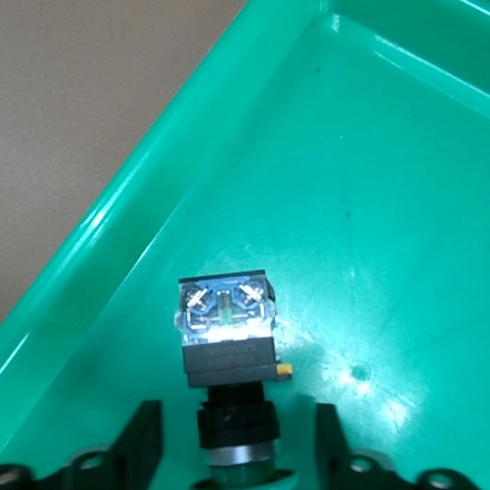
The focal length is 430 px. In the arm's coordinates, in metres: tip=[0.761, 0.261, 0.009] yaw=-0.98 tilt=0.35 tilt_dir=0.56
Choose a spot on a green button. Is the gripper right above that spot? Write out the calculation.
Green button: pixel (226, 366)
Where the gripper would land: (240, 425)
Gap right in the image: about -0.004 m
Gap up in the image: about 0.022 m
Image right, in the arm's axes = (cos(yaw), sin(yaw)) = (cos(-0.98), sin(-0.98)) = (0.557, -0.830)
Image up, in the arm's axes = (-sin(yaw), cos(yaw)) = (0.830, 0.557)
Move = gap right * image right + gap up * image up = -0.004 * (0.557, -0.830) + 0.022 * (0.830, 0.557) = (0.016, 0.016) m
Goal = tip + move = (0.761, 0.261) + (0.016, 0.016) = (0.777, 0.277) m
Distance to move = sqrt(0.016^2 + 0.016^2) = 0.023 m
Lined up (within 0.02 m)? 0.023 >= 0.02, so no
